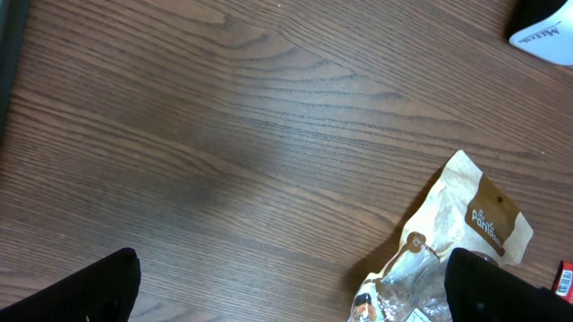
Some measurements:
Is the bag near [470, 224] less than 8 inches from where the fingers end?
no
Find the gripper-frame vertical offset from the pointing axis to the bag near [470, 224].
down by 5.5 inches
